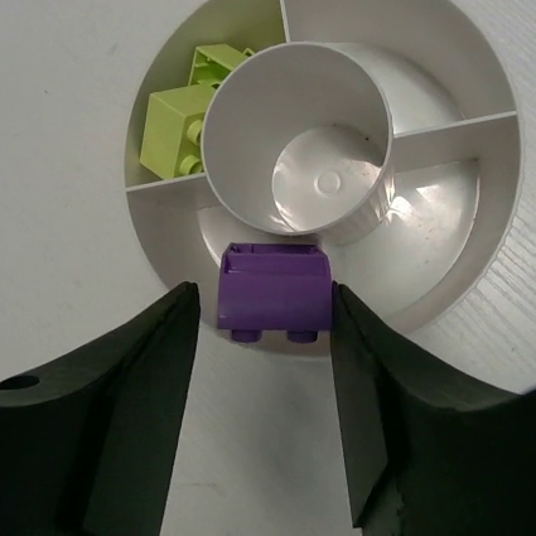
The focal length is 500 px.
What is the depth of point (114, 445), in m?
0.078
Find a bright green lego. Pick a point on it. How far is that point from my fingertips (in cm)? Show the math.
Where the fingertips would meet: at (263, 296), depth ~ 14.9 cm
Bright green lego: at (175, 112), depth ~ 18.6 cm
Ahead = object depth - fingertip depth = 18.6 - 14.9 = 3.7 cm
Right of the fingertips ~ -3.5 cm
Down from the fingertips ~ -6.5 cm
Total distance = sqrt(ahead**2 + right**2 + down**2) = sqrt(3.7**2 + (-3.5)**2 + (-6.5)**2) = 8.3 cm
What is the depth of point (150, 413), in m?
0.099
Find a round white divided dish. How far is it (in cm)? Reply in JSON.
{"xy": [423, 72], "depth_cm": 22.1}
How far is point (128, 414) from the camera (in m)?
0.085
